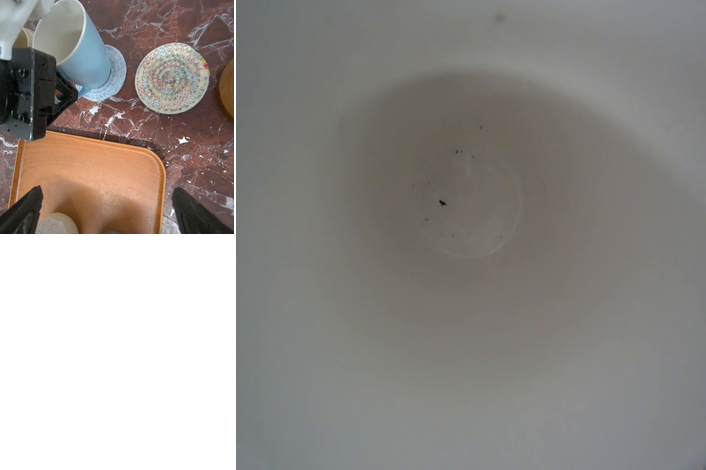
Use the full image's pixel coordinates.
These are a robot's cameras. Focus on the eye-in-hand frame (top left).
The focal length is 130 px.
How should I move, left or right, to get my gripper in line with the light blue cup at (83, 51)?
left
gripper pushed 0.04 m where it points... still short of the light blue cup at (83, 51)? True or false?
true
